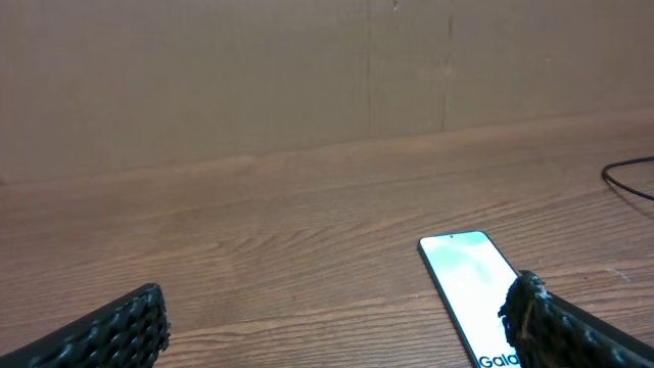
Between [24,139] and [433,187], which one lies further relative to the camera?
[24,139]

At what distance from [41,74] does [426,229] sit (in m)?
0.61

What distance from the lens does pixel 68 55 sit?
0.50 meters

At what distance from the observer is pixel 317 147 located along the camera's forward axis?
0.62 metres

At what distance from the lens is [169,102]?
1.801 feet

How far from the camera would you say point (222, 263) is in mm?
363

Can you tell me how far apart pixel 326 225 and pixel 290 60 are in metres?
0.29

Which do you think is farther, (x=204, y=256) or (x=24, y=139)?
(x=24, y=139)

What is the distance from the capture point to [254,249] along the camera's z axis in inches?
14.93

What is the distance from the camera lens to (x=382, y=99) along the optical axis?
0.60 metres

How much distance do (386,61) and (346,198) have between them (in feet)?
0.87

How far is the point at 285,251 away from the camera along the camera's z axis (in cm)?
37.2

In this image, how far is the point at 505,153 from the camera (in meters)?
0.54

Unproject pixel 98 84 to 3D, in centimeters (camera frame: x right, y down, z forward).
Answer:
(-36.4, -15.9, 52.2)

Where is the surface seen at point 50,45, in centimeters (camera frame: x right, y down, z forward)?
(-41.3, -20.7, 48.9)

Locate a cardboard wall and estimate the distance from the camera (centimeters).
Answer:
(306, 71), 55.5 centimeters

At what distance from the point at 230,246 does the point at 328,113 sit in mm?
309

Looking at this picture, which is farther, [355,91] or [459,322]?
[355,91]
